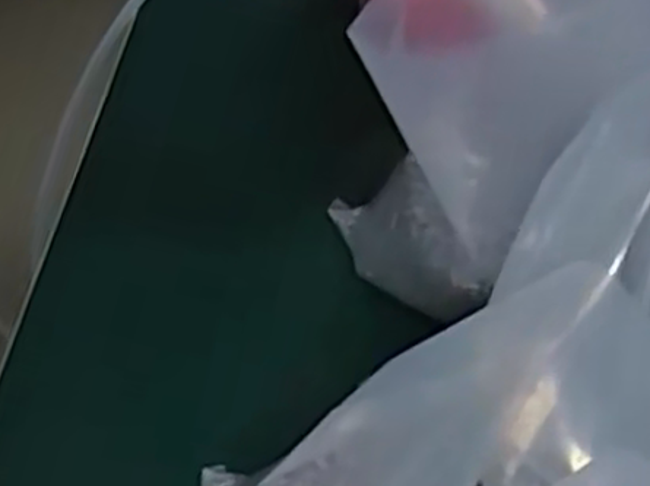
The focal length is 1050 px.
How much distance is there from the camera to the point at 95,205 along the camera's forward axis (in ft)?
2.577

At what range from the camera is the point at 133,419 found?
2.809ft

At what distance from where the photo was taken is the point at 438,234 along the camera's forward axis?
50.5 centimetres

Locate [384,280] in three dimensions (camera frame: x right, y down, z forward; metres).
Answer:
(0.030, 0.019, 0.545)

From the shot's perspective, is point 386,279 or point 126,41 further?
point 126,41

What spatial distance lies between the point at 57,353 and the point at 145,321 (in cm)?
8.0

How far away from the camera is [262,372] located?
0.825 m

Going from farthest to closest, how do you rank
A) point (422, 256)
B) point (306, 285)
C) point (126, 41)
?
point (306, 285), point (126, 41), point (422, 256)

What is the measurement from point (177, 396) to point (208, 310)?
0.079 m

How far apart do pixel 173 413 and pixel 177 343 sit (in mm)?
60

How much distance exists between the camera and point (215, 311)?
0.818 meters

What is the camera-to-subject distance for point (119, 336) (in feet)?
2.748

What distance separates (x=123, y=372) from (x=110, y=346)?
2.4cm

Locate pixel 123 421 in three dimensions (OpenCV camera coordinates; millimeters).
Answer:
(-163, 143, 856)

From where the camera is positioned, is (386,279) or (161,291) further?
(161,291)

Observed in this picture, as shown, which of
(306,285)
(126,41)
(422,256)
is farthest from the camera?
(306,285)

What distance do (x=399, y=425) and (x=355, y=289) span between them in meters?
0.370

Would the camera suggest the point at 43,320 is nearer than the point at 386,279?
No

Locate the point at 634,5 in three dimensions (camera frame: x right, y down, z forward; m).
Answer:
(0.130, -0.101, 0.444)

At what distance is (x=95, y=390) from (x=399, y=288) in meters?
0.393

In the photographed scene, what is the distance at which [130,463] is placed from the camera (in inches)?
34.00

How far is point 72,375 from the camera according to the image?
2.801ft

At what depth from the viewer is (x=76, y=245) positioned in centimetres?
80.3
